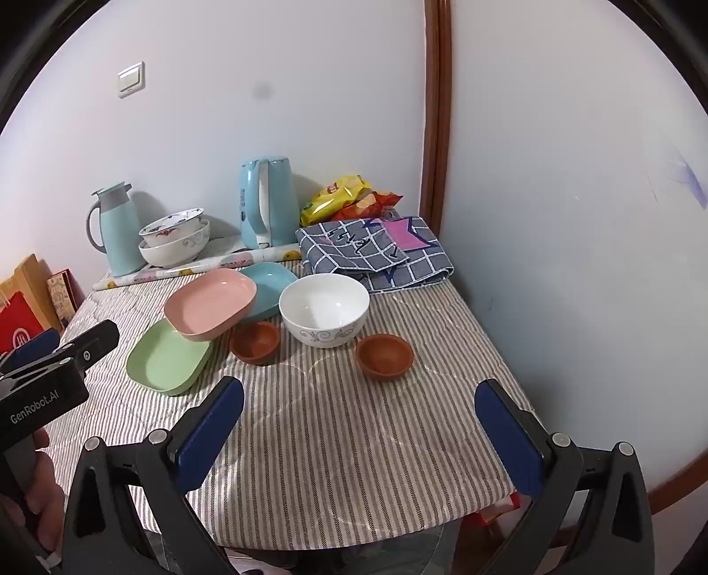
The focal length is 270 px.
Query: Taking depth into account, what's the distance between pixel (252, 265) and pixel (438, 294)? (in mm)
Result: Roughly 348 mm.
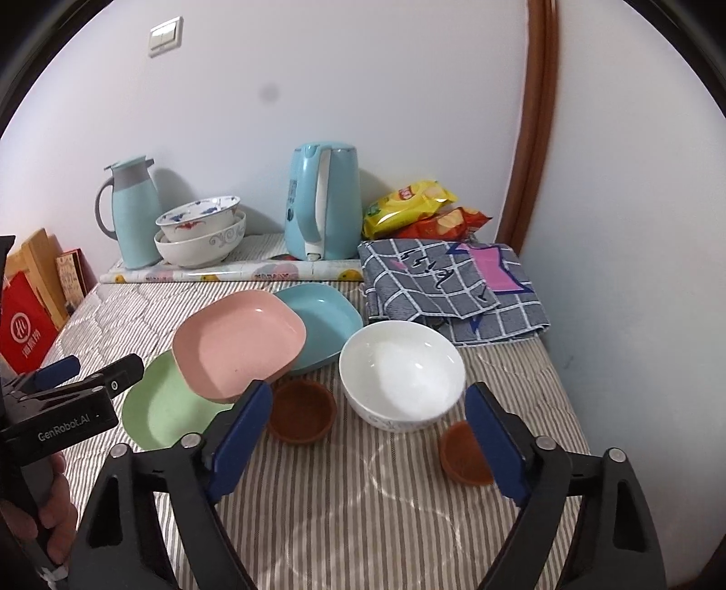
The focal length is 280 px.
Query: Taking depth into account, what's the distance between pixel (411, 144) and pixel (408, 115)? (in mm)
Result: Roughly 63 mm.
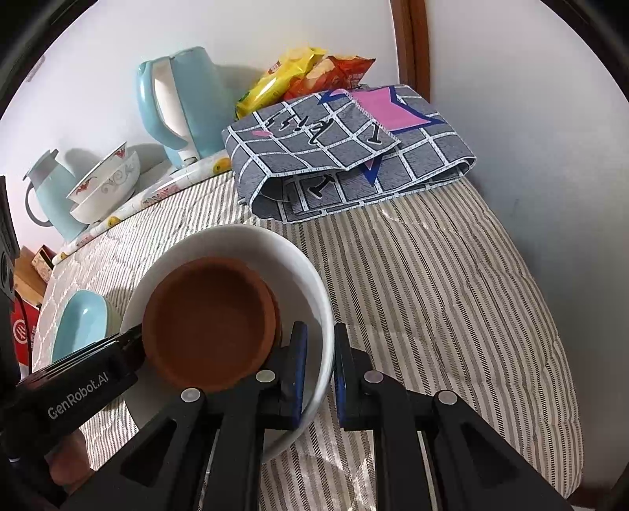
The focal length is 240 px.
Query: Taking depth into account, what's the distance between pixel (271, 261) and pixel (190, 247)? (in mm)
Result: Roughly 50 mm.
